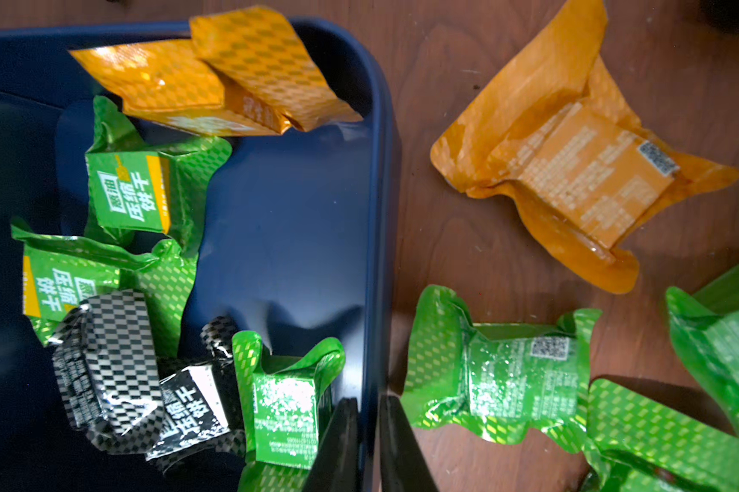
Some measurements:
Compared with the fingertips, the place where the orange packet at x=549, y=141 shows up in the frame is higher.
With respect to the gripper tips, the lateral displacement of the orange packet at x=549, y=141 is 6.1 cm right.
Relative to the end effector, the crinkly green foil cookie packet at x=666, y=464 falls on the right.
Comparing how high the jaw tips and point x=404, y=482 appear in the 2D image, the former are higher.
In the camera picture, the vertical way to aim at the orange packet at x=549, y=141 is up.
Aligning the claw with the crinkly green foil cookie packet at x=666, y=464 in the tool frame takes 11.5 cm right and 3.3 cm down.
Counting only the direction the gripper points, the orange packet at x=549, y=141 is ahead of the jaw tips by 4.7 cm.
